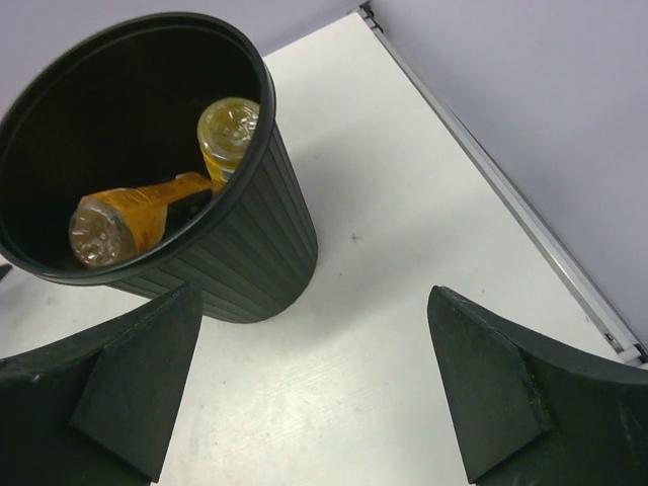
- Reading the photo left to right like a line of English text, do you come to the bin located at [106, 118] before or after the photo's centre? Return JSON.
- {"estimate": "before"}
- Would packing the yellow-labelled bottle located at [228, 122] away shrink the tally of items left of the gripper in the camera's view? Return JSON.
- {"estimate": "yes"}
